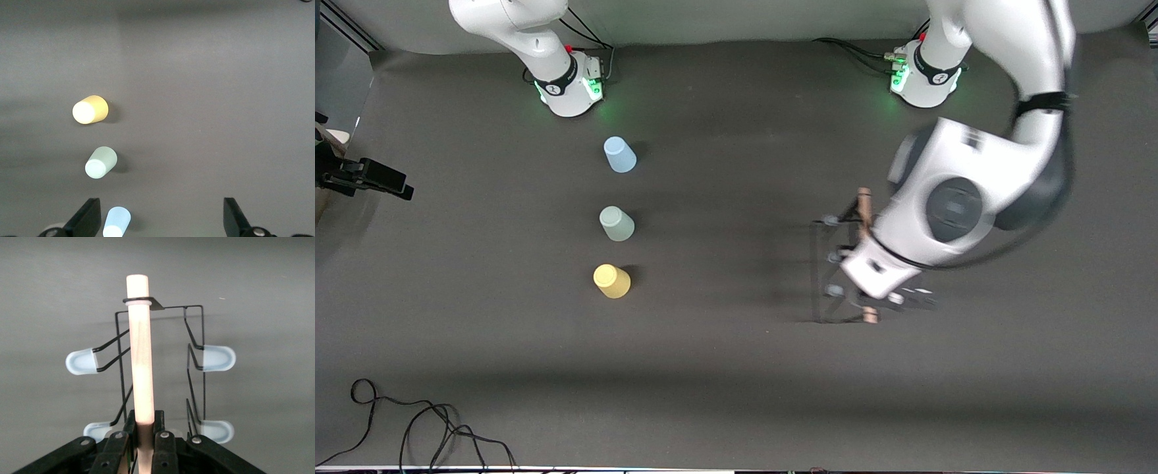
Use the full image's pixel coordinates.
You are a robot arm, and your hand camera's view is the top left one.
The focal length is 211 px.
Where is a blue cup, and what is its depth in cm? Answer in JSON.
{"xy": [116, 224], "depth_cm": 60.9}
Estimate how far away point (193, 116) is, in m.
0.614
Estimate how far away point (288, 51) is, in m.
0.575
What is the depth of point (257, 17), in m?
0.553
